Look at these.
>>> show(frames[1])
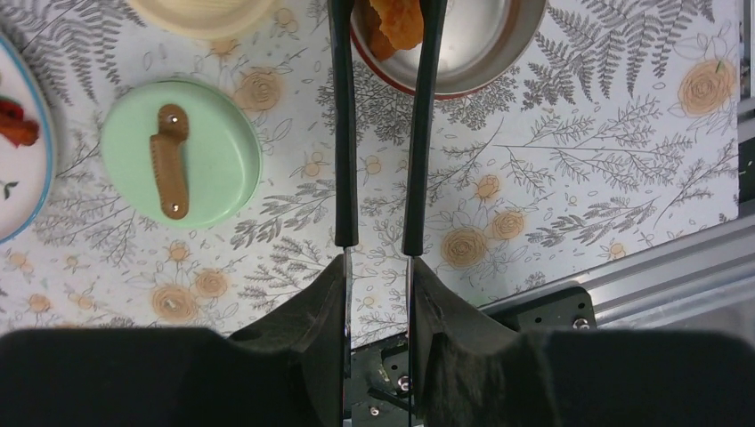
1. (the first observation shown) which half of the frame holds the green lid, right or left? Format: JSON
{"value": "left"}
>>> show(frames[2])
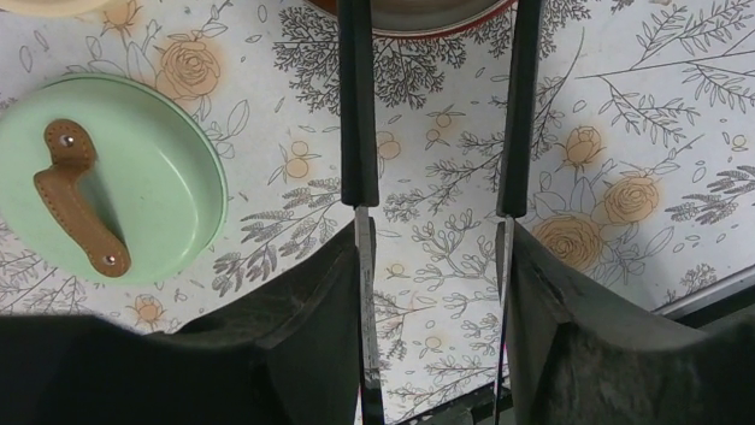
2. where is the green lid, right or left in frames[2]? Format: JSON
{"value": "left"}
